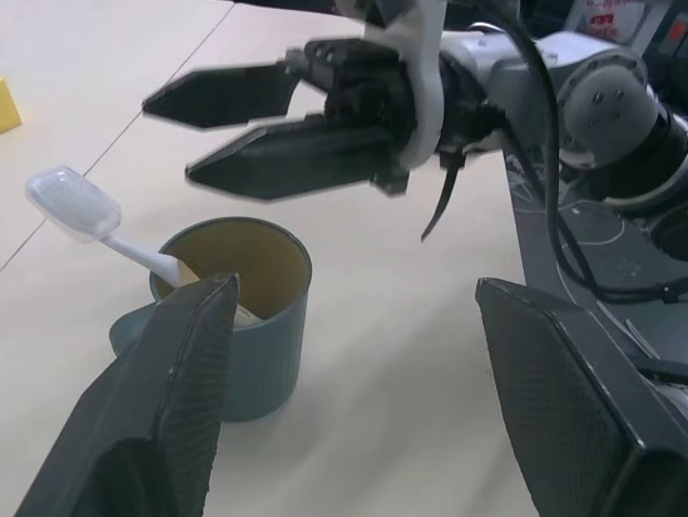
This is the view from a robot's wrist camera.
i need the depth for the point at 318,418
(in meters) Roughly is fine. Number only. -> 0.31
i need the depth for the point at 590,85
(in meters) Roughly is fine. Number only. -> 0.26
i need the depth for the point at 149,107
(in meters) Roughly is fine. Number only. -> 0.21
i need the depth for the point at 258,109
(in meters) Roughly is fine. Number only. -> 0.24
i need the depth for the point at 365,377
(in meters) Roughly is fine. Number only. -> 0.33
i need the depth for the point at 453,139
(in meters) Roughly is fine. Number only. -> 0.23
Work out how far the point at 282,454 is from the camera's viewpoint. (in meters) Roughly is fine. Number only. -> 0.29
